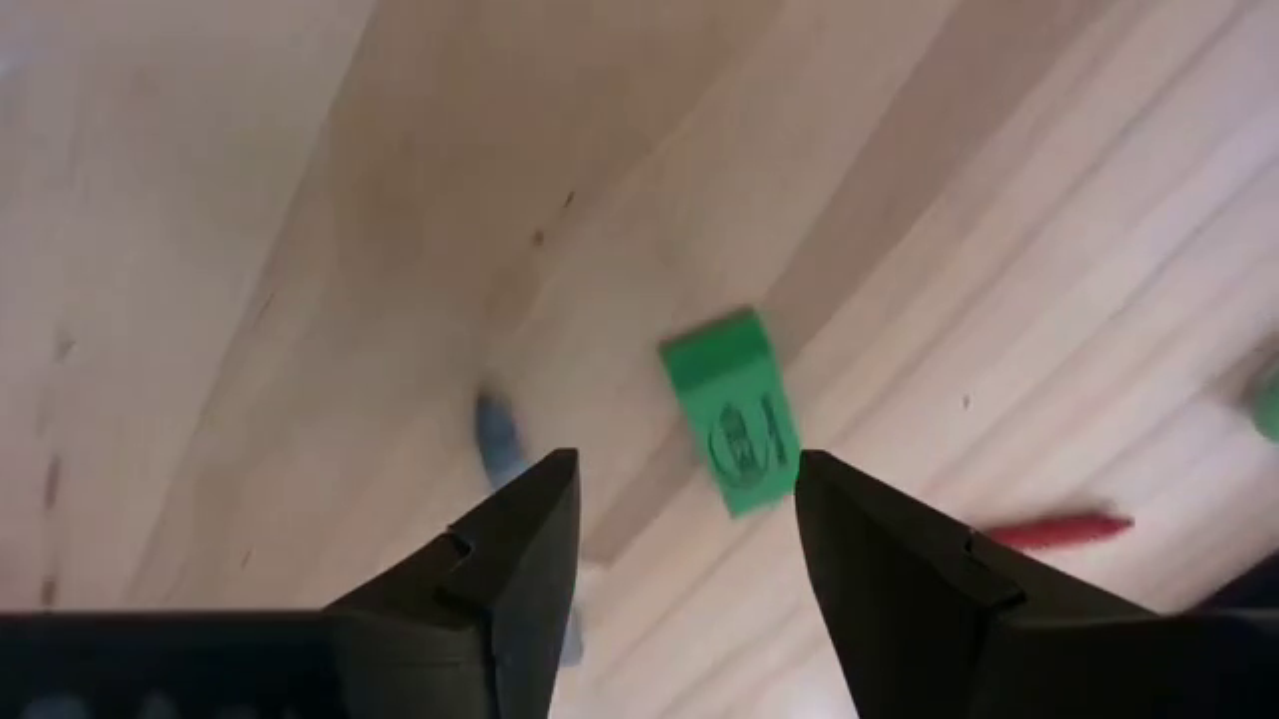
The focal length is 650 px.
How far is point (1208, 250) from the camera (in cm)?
13.9
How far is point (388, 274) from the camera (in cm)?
10.1
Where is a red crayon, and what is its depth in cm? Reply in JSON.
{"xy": [1056, 530], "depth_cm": 19.3}
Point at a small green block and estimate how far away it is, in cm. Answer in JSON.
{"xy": [730, 416], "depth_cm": 13.1}
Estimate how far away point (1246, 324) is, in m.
0.158
